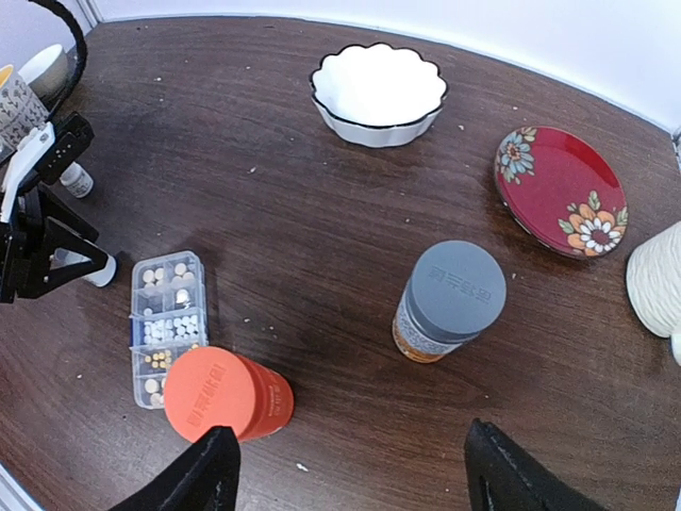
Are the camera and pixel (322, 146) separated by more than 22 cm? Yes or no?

Yes

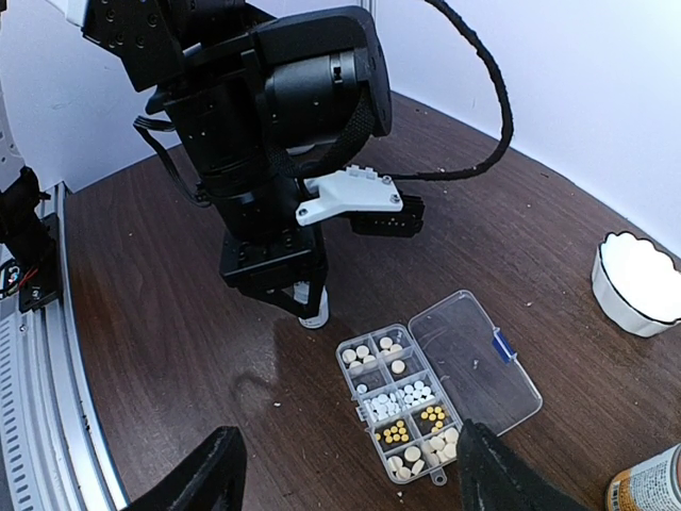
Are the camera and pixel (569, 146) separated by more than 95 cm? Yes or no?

No

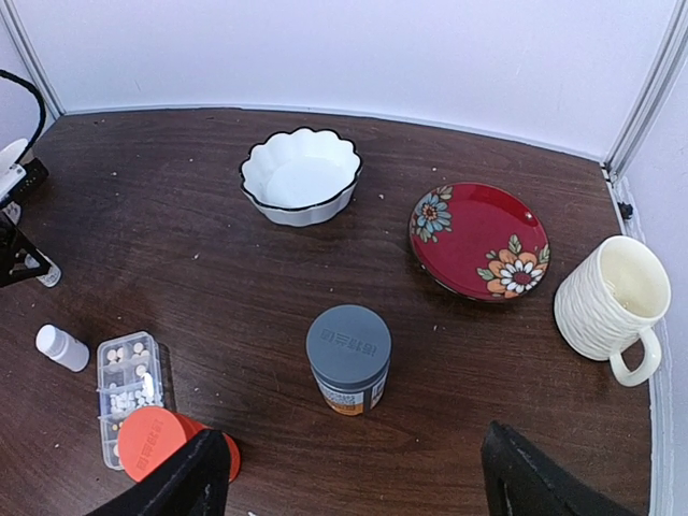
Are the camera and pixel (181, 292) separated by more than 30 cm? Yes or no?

Yes

